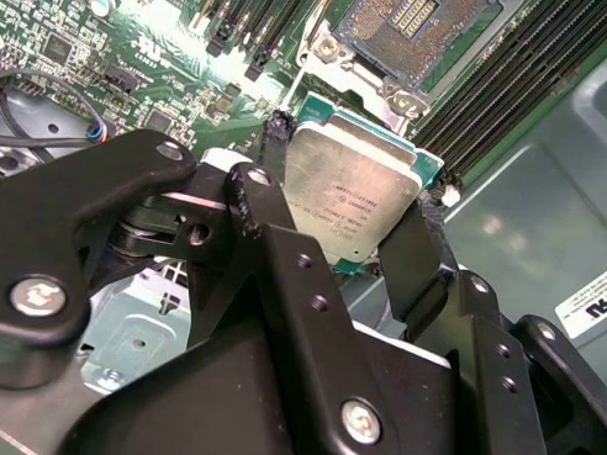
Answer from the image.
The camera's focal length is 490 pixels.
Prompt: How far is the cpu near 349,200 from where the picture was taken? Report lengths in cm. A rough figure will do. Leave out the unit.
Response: 15

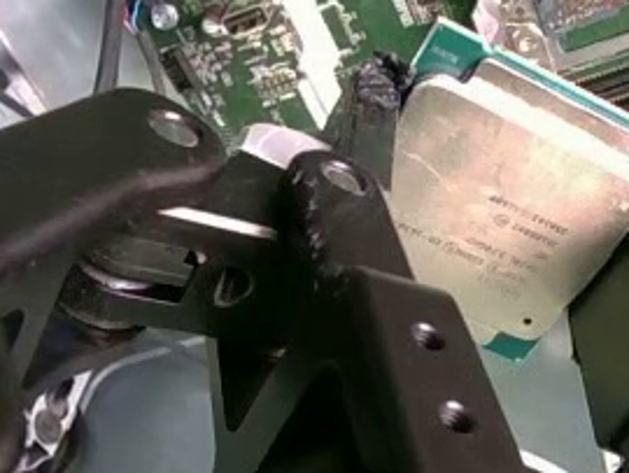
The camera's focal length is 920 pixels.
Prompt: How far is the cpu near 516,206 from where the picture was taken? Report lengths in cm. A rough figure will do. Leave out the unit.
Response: 14

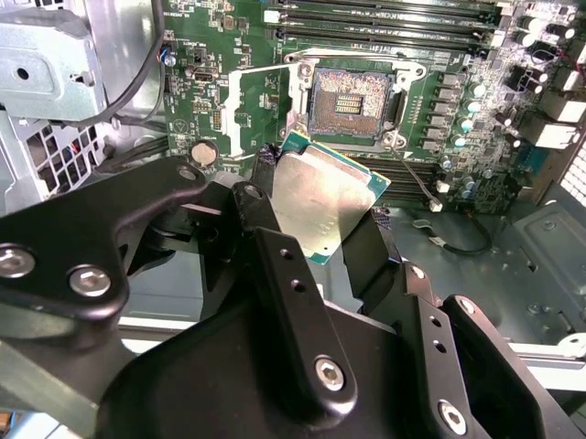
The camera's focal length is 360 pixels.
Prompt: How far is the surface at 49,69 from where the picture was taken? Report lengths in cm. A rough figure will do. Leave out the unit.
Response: 19

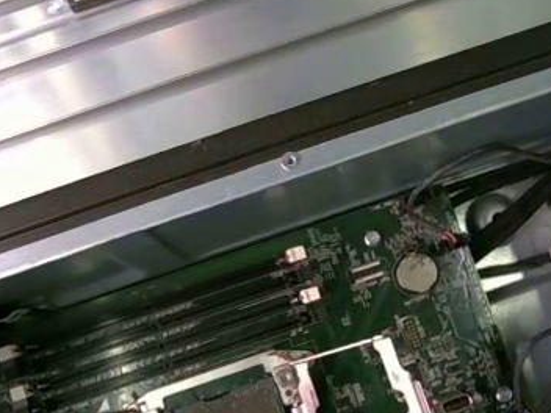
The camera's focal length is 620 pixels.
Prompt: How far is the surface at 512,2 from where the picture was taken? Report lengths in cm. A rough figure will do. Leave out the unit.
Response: 35

